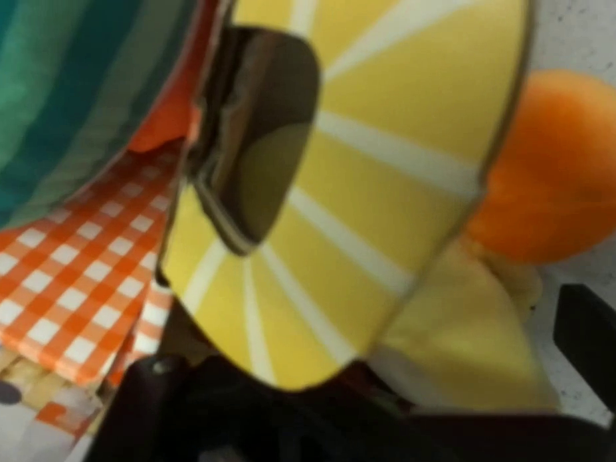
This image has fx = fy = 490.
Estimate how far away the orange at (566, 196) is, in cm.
12.8
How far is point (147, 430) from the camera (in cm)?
8.9
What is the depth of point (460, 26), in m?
0.05
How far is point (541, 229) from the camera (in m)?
0.13
